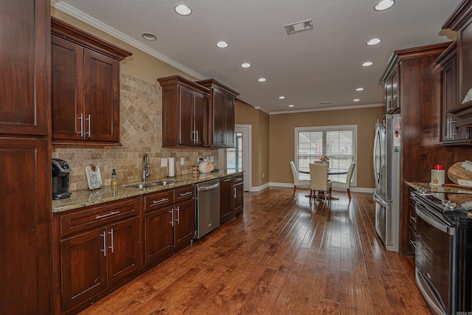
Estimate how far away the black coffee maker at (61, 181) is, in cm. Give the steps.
Opposite edges: (61, 159), (61, 199)
Physical size ≈ 33.9 cm
Apparent size = 199 − 159 = 40 px
Focal length ≈ 230 px
Distance from the camera = focal length × physical size / apparent size = 230 × 33.9 / 40 = 194.9 cm
